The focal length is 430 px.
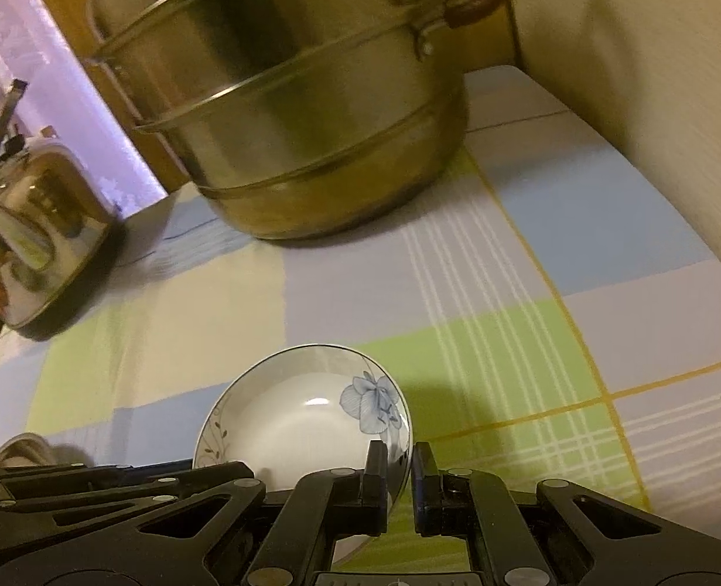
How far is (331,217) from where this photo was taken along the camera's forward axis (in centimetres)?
32.4

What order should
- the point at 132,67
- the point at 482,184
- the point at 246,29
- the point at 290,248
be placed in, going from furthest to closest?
1. the point at 290,248
2. the point at 482,184
3. the point at 132,67
4. the point at 246,29

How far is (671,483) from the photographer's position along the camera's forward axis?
0.149 m

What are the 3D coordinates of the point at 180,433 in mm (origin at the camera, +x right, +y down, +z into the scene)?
(-128, 94, 277)

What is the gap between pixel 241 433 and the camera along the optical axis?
17.8 centimetres

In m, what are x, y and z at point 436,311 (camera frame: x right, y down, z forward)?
(0.046, 0.011, 0.266)

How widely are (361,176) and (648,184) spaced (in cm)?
21.6

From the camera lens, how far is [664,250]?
0.232 m

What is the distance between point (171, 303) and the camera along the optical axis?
1.256 ft

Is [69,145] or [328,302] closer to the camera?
[328,302]

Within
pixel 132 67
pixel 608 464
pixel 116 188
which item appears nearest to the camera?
pixel 608 464

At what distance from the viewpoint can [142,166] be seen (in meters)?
0.539

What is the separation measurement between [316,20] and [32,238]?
361mm

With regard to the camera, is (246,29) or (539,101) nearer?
(246,29)

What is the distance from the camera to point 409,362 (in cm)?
24.9

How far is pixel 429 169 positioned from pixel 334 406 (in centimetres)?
21.3

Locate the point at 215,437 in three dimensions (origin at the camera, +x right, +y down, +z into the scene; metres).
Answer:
(-0.063, 0.060, 0.174)

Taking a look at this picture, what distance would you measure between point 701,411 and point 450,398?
0.446 ft

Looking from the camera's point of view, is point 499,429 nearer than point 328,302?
Yes

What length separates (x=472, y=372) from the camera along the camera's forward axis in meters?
0.229

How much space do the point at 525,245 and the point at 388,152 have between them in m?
0.113

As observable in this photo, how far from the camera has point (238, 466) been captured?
0.527ft

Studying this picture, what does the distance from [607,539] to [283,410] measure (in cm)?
14.6
